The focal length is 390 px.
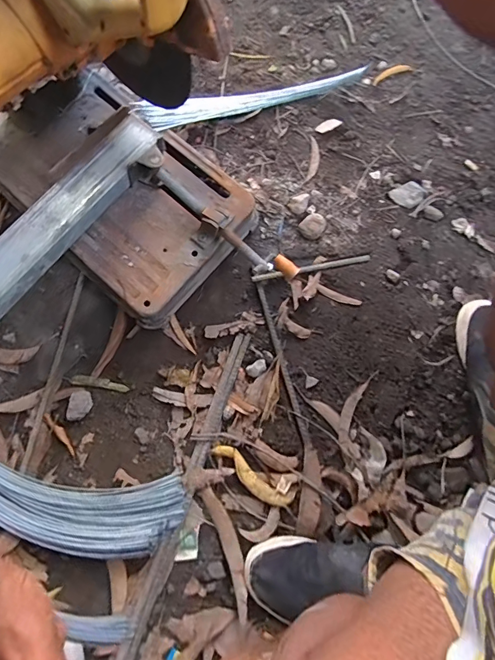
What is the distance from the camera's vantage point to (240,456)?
65.4 centimetres

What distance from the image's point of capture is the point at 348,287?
2.254 feet

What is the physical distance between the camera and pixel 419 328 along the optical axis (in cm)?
69.1

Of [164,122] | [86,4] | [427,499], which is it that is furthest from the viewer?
[427,499]

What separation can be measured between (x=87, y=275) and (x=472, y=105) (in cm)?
77.6

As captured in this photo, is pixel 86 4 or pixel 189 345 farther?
pixel 189 345

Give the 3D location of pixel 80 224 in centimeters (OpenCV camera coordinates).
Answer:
(-25.0, -16.0, 53.5)

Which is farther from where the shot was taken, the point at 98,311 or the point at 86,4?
the point at 98,311

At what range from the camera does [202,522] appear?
0.652 meters

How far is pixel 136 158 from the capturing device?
21.29 inches

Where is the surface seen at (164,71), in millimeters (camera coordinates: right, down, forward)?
(-102, -322, 415)

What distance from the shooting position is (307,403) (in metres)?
0.673

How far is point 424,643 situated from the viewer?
362 millimetres

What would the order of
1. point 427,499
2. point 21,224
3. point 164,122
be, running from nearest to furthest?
1. point 21,224
2. point 164,122
3. point 427,499

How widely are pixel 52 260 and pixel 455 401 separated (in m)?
0.655

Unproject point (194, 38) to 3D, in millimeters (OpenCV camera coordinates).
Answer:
(-50, -279, 315)

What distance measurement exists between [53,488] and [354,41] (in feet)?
3.138

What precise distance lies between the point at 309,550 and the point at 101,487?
30.5cm

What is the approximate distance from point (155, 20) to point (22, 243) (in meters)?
0.409

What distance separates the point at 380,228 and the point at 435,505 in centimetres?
42.2

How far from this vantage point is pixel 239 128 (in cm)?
69.0

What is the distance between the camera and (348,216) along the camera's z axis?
2.259ft

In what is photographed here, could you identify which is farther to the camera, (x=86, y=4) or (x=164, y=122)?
(x=164, y=122)
